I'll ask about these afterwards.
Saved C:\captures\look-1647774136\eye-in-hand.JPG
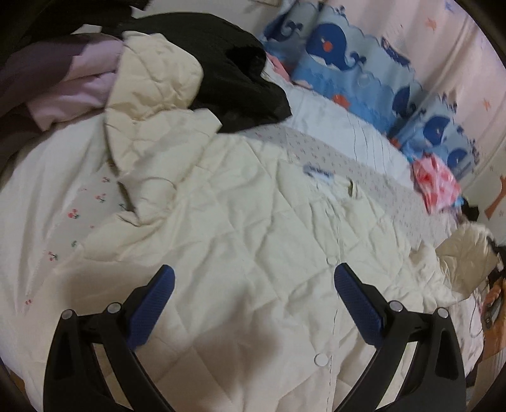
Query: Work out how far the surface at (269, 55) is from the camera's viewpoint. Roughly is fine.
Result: Roughly 70 centimeters.
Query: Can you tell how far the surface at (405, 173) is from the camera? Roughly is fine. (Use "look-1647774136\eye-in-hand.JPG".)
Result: Roughly 67 centimeters.
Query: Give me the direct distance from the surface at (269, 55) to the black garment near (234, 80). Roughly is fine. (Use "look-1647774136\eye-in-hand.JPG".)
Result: Roughly 64 centimeters.
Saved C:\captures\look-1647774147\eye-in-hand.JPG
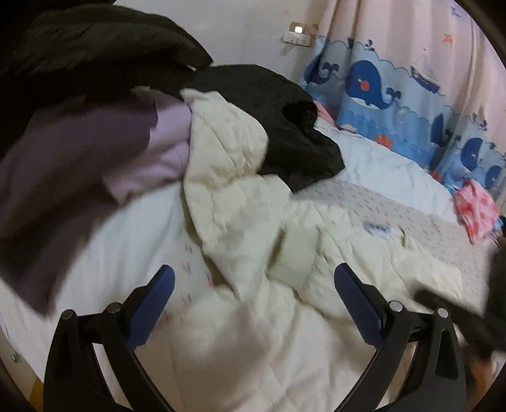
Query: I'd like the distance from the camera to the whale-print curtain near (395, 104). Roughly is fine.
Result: Roughly 65 centimeters.
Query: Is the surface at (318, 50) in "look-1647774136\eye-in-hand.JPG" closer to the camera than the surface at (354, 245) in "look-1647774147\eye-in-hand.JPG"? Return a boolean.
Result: False
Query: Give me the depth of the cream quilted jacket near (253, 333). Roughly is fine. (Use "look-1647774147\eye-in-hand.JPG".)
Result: Roughly 19 centimeters.
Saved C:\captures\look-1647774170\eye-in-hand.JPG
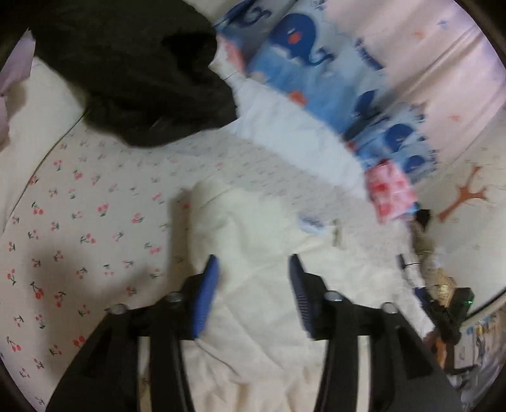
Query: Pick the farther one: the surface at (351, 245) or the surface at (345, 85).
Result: The surface at (345, 85).
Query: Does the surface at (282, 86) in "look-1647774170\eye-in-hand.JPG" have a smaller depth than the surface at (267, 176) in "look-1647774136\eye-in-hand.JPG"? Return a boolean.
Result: False
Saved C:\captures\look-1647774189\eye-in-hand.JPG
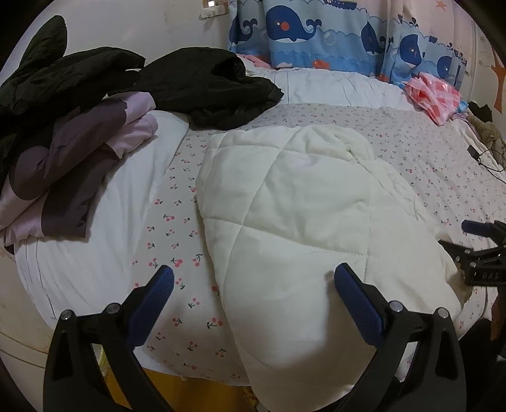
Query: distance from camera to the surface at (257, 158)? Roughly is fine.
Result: Roughly 18 centimeters.
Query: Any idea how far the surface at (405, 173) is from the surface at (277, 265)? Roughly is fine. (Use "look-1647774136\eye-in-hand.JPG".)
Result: Roughly 82 centimeters.
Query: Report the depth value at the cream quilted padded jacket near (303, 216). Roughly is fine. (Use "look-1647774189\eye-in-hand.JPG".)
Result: Roughly 14 centimeters.
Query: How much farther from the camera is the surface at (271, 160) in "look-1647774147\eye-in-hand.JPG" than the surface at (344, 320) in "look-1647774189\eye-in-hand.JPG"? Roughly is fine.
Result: 29 centimeters.
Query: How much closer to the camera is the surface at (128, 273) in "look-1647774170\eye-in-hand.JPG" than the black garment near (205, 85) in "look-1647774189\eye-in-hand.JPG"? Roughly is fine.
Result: 26 centimeters.
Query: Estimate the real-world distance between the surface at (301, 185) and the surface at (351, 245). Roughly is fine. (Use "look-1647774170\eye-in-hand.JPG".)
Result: Roughly 21 centimeters.
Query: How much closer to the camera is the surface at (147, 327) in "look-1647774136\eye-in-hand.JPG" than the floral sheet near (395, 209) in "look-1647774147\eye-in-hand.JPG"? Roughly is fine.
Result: 41 centimeters.
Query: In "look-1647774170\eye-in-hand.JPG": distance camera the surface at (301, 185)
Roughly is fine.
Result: Roughly 48 centimeters.
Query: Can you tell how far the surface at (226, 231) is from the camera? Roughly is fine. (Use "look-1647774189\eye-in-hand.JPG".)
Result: Roughly 15 centimeters.
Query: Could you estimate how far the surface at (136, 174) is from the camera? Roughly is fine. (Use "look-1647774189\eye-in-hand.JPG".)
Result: Roughly 29 centimeters.
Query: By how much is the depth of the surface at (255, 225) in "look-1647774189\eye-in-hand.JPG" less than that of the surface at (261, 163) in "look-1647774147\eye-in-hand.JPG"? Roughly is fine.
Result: 23 centimeters.
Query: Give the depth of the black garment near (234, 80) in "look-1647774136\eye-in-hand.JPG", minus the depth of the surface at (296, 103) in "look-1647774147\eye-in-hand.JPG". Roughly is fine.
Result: -15 centimeters.
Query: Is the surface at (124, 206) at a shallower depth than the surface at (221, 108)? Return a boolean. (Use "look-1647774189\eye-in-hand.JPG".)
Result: True
